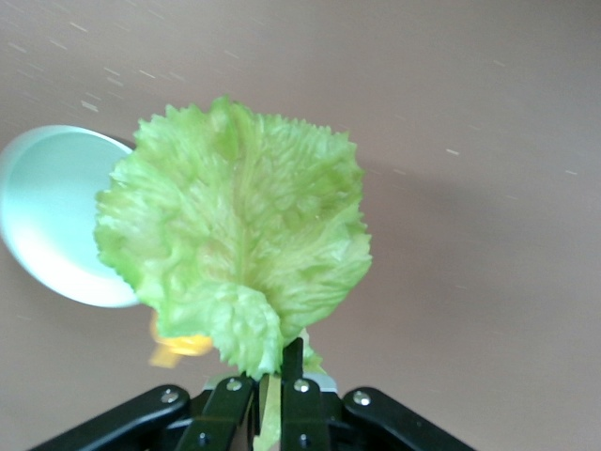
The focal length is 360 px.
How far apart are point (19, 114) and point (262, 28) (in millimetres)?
268

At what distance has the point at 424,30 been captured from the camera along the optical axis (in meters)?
0.31

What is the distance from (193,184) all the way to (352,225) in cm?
6.6

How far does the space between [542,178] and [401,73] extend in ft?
0.55

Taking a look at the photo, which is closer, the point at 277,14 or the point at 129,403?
the point at 129,403

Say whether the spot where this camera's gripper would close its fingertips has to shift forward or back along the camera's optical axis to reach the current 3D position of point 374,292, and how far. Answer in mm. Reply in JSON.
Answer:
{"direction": "forward", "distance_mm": 238}

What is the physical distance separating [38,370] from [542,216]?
64.6 centimetres

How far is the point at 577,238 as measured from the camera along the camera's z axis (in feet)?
1.18

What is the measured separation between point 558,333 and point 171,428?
0.44 meters

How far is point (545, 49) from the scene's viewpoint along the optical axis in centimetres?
30.9

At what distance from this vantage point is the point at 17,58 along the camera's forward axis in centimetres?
35.3

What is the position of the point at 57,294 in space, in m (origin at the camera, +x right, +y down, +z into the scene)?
(-0.304, 0.084, 0.446)

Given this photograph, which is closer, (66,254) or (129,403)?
(129,403)

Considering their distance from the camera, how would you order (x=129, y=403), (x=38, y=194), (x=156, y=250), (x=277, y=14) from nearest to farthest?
(x=129, y=403) < (x=156, y=250) < (x=277, y=14) < (x=38, y=194)

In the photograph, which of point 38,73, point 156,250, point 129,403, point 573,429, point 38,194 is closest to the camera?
point 129,403

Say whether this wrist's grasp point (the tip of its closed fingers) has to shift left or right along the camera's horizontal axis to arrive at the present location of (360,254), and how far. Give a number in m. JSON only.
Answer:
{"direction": "right", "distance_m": 0.034}

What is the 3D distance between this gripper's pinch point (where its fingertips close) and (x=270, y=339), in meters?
0.04

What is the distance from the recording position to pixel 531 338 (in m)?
0.40

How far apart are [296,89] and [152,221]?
241 mm

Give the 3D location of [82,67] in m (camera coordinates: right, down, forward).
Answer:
(-0.215, -0.156, 0.350)

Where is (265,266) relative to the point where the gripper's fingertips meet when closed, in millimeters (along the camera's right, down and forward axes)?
(-4, -44, -20)

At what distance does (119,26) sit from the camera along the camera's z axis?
335 millimetres

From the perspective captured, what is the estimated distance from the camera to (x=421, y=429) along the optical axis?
9.6 cm

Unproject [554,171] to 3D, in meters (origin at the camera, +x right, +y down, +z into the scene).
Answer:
(0.238, -0.053, 0.341)

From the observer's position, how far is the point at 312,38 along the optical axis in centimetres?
32.3

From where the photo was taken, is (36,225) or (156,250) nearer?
(156,250)

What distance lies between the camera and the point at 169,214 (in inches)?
5.59
